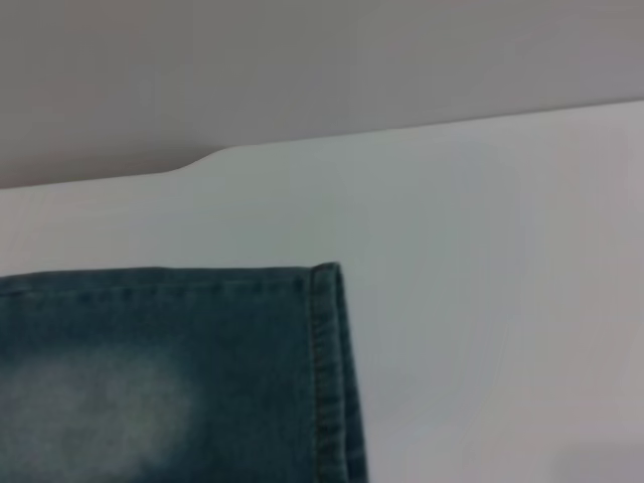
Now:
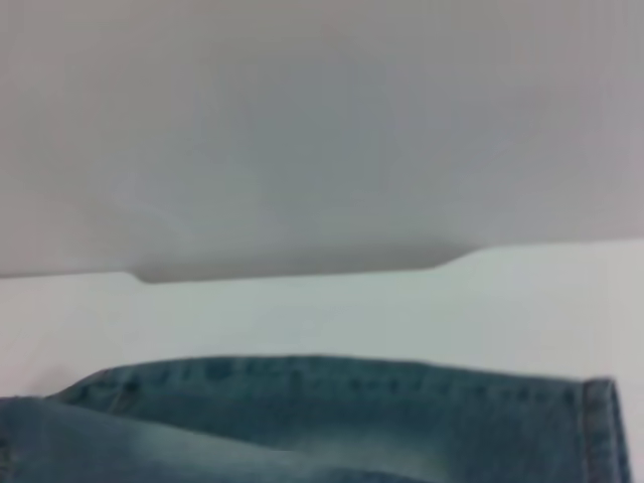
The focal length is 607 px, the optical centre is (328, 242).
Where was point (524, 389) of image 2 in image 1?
[259, 282]
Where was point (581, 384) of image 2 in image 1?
[309, 271]
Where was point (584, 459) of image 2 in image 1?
[309, 340]
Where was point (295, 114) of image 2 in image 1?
out of view
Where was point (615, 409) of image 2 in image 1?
[338, 290]
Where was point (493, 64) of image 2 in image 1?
out of view
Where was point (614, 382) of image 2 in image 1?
[338, 266]
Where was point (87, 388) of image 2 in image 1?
out of view
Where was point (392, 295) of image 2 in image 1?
[130, 200]
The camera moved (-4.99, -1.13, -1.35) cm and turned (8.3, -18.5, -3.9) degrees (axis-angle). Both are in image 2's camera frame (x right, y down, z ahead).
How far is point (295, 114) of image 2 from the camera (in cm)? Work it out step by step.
Match in image 1: out of view, so can't triangulate
Estimated depth ≈ 50.0 cm
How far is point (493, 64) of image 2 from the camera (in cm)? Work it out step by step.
Match in image 1: out of view, so can't triangulate
Estimated depth ≈ 43.1 cm
